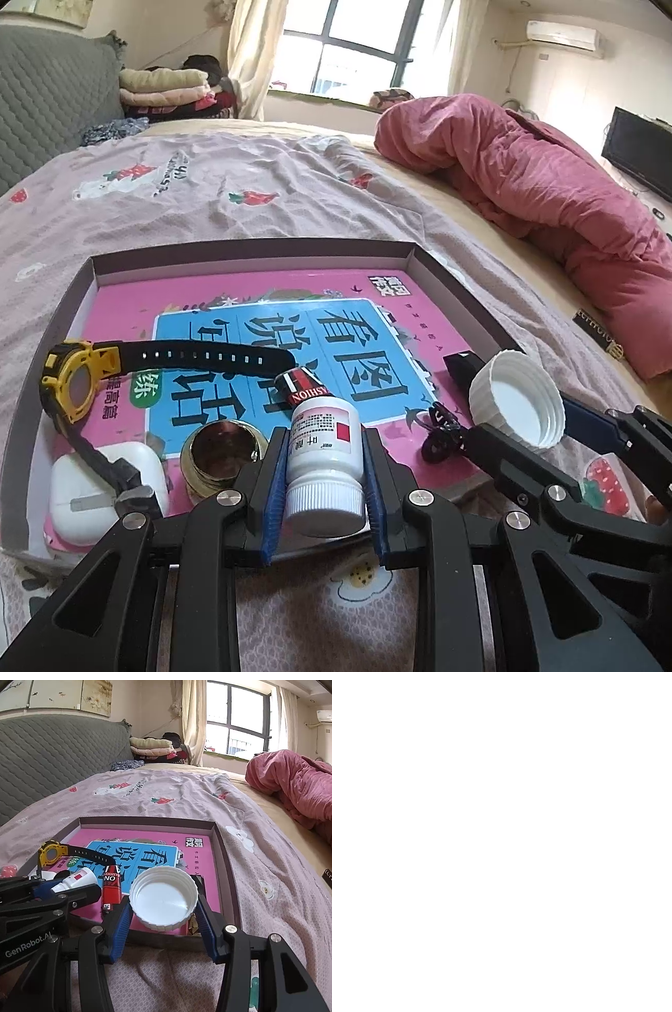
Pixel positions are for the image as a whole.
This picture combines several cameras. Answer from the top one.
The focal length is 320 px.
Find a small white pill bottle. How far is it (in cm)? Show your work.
Location: (325, 454)
Endpoints: (287, 461), (363, 461)
Apparent span = 363 − 287 = 76 px
Physical span ≈ 2.4 cm
Distance = focal length × physical span / apparent span = 320 × 2.4 / 76 = 10.1 cm
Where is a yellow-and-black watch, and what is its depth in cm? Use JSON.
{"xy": [76, 383], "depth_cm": 12.2}
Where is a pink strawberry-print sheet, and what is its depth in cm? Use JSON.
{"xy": [179, 197], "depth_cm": 36.1}
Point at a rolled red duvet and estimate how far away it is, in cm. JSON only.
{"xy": [566, 207], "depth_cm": 39.8}
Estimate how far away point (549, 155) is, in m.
0.466
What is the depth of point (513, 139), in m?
0.547
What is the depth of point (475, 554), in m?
0.064
